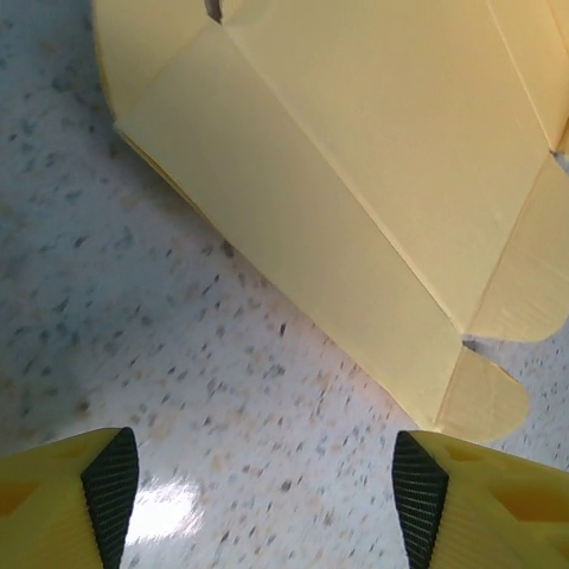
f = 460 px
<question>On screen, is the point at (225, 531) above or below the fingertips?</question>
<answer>In the picture, the point at (225, 531) is below the fingertips.</answer>
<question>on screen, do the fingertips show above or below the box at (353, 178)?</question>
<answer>The fingertips appear below the box at (353, 178) in the camera image.</answer>
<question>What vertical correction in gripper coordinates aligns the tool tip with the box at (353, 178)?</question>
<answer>It's 3.8 cm up in the gripper's frame.</answer>
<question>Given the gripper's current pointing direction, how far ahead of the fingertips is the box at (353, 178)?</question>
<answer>Around 7.2 cm to go.</answer>
